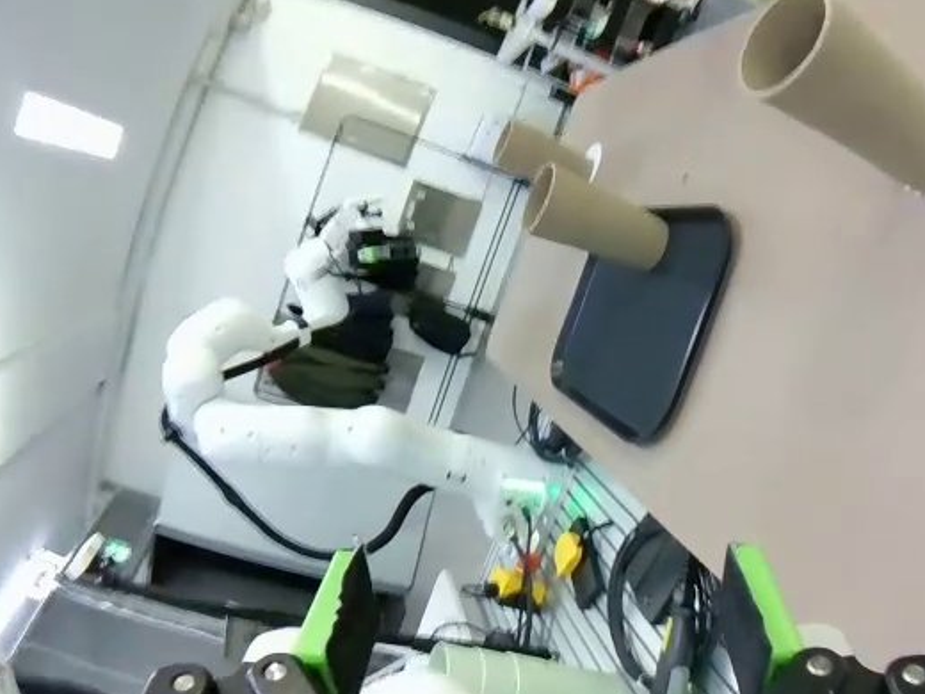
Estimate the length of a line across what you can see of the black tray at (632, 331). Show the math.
Actual size ~ 26.4 cm
Edges: (600, 418), (681, 207)
Size in the image = sqrt((681 - 600)**2 + (418 - 207)**2) = 226 px
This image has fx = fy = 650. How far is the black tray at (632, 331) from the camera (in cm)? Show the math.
Depth = focal length * actual size / size in the image = 650 * 26.4 / 226 = 75.9 cm
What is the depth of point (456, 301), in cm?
459.4
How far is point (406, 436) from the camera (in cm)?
106.8
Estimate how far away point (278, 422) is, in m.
1.025
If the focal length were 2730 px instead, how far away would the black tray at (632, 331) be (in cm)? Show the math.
Depth = focal length * actual size / size in the image = 2730 * 26.4 / 226 = 318.9 cm
